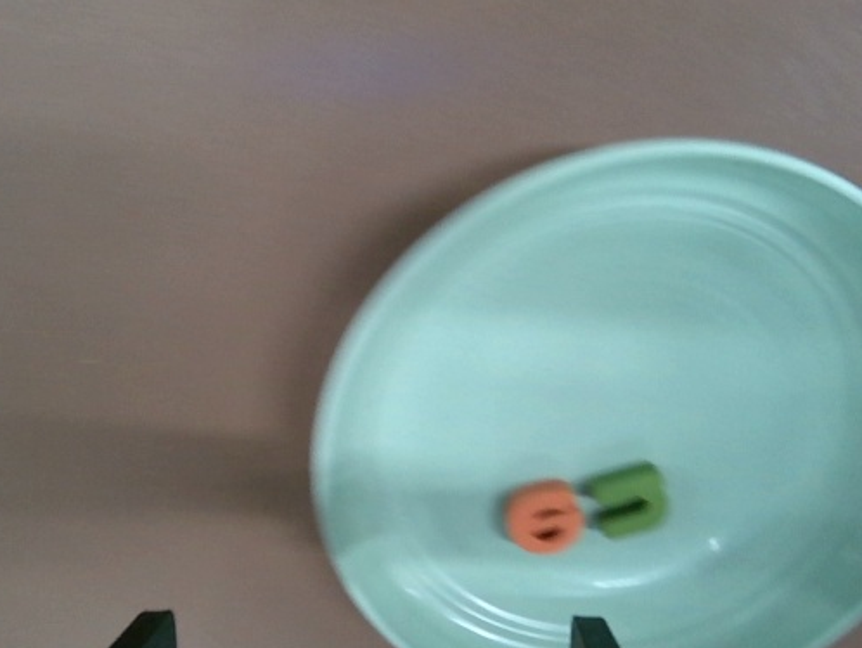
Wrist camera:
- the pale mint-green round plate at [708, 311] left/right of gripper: right
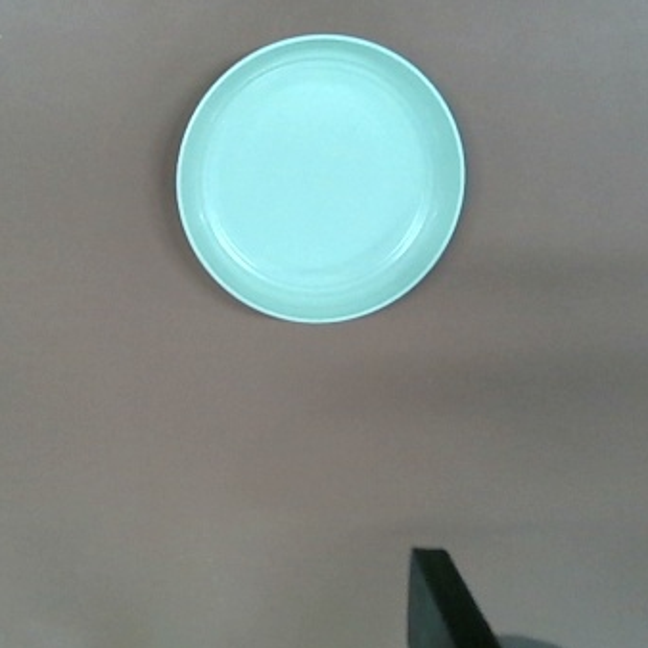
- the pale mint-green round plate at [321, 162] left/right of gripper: right
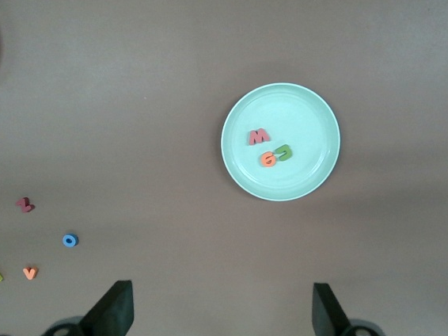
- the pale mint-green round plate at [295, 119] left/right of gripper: right
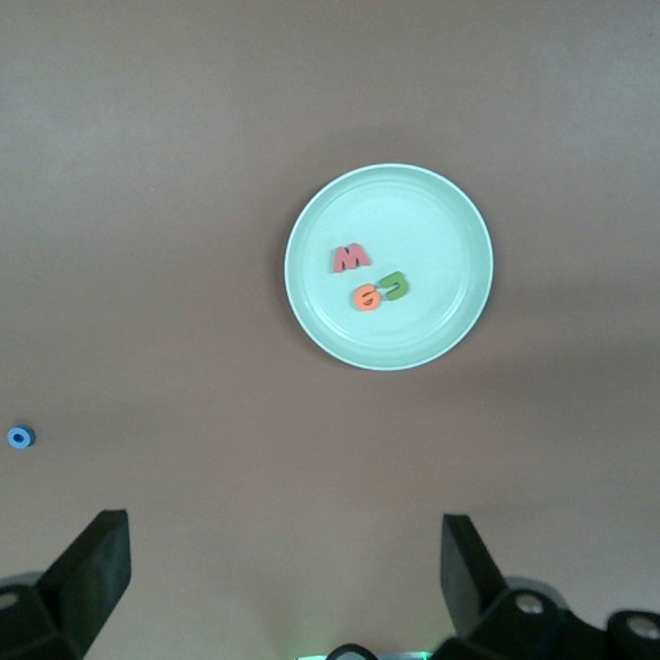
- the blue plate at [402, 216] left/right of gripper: right
